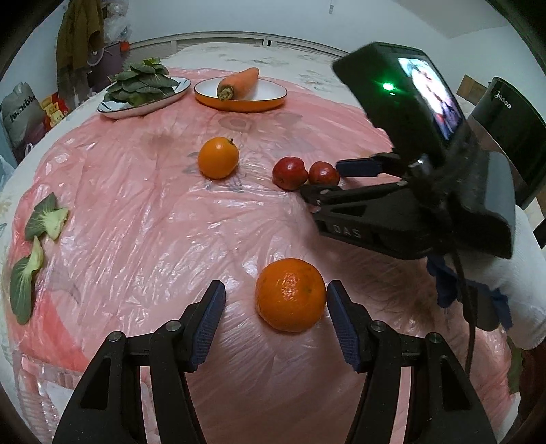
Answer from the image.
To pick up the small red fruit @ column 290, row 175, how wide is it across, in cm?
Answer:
That'd be about 3.4 centimeters.
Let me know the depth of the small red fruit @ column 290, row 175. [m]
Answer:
Roughly 0.190 meters.
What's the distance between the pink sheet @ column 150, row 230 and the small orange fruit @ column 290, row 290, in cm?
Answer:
That's roughly 11.6 centimeters.
